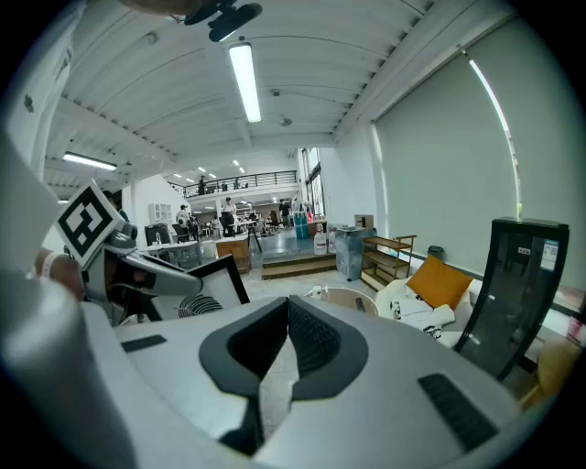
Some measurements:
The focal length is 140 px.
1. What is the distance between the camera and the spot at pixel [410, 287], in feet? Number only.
4
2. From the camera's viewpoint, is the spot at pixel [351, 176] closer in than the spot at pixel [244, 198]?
yes
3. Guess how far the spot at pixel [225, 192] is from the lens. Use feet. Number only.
18
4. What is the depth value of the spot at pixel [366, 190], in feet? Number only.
7
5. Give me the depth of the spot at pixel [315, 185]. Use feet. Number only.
18
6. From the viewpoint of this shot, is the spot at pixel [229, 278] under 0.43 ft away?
no
